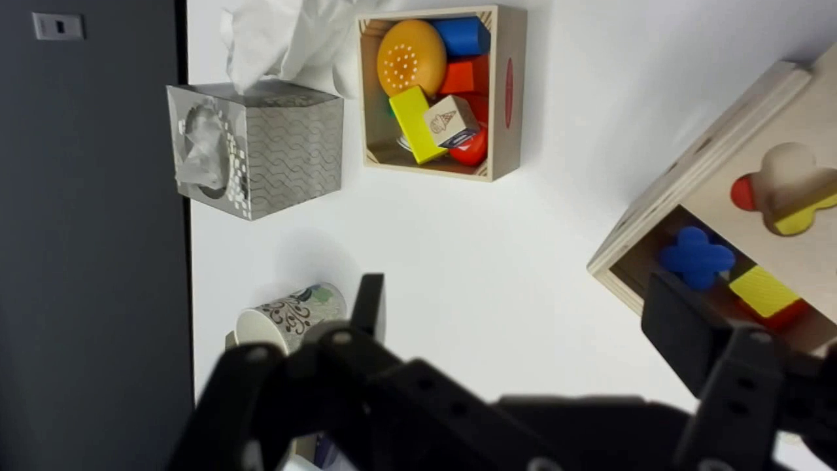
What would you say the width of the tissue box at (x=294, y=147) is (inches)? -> 6.5 inches
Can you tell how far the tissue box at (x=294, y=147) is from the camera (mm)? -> 467 millimeters
